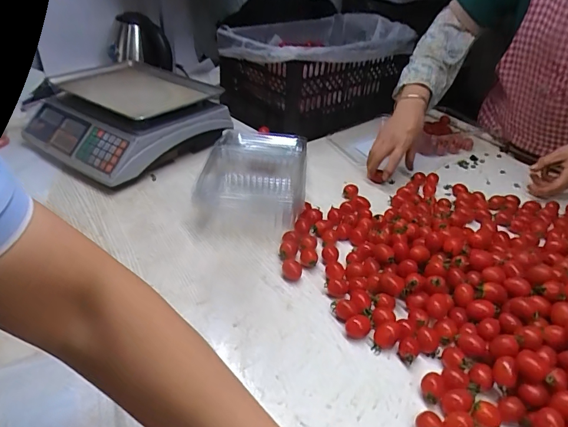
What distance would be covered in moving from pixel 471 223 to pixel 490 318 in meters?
0.25

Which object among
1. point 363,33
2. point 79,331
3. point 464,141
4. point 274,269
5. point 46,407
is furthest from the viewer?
point 363,33

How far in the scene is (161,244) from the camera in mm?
678

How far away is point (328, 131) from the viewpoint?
1.04 meters

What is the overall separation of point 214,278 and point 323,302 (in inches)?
6.51

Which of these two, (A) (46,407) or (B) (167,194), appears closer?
(A) (46,407)

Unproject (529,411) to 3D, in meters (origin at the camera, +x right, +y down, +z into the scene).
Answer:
(0.251, 0.202, 0.416)

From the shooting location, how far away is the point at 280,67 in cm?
97.5

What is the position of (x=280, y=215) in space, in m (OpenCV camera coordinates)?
(-0.007, 0.004, 0.704)

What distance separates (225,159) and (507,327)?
0.59 metres

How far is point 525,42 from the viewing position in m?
0.72

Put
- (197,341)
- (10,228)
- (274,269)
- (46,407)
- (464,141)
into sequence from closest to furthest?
(10,228) < (197,341) < (46,407) < (274,269) < (464,141)

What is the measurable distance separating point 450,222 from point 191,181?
0.49 meters

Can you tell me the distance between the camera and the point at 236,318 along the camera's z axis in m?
0.53

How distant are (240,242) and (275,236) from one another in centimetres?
5.9

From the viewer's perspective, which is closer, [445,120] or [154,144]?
[154,144]

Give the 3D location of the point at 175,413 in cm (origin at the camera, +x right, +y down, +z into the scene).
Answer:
(-7.3, 13.5, 27.6)

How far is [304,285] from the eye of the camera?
1.929 feet

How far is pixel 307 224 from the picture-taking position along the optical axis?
68.5 centimetres

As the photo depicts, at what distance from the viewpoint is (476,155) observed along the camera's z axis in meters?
0.92

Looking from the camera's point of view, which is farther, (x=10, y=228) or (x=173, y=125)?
(x=173, y=125)

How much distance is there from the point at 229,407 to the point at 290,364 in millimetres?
198

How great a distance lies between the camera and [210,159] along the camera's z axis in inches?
32.88
